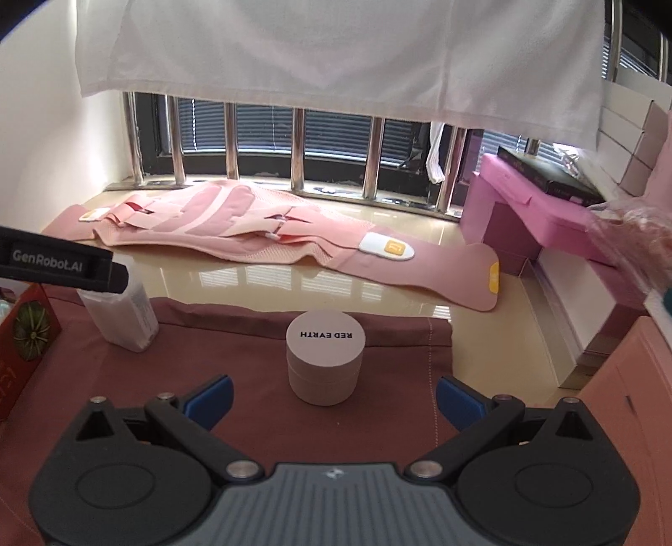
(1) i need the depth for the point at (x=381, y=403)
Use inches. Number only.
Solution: 9.0
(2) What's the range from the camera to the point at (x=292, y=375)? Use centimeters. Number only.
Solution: 21.9
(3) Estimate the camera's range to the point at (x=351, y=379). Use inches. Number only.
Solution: 8.5
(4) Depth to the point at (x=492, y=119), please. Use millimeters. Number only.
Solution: 342
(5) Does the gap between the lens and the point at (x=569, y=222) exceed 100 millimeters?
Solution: Yes.
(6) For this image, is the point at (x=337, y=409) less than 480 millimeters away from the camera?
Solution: Yes.
